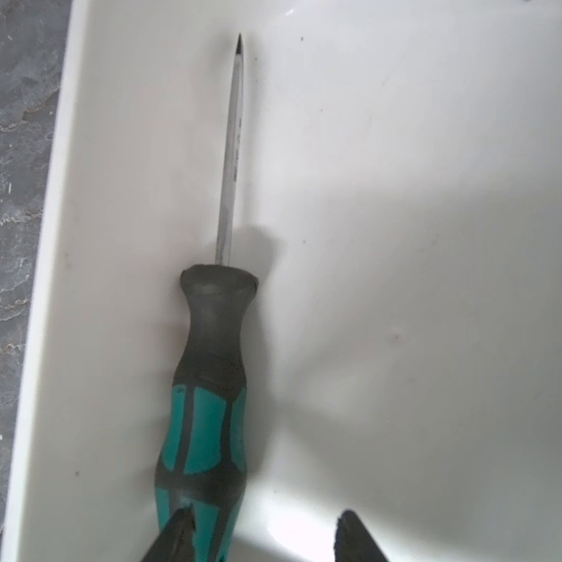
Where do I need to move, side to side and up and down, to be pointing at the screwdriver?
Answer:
left by 0.023 m, then up by 0.004 m
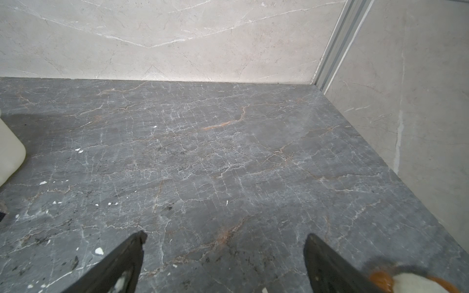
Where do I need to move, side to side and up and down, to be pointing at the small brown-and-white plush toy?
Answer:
right by 0.149 m, then down by 0.072 m
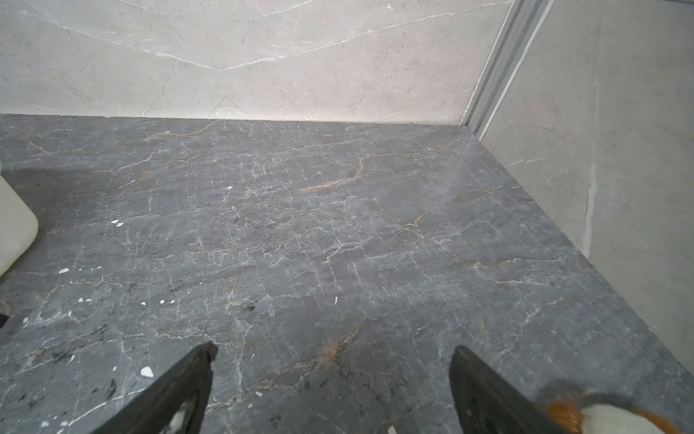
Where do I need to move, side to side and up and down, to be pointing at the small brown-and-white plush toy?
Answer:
right by 0.152 m, then down by 0.073 m
